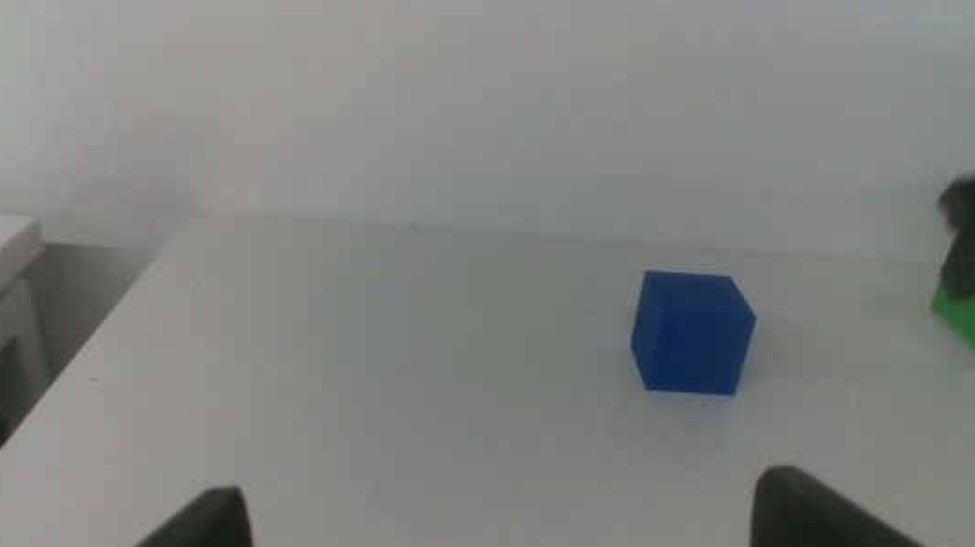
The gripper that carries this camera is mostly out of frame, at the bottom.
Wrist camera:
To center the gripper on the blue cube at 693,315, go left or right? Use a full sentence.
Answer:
To reach the blue cube at 693,315, the hand has to go right.
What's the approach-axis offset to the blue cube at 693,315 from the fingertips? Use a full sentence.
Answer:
The forward offset of the blue cube at 693,315 from the gripper's fingertips along the gripper's axis is 30.6cm.
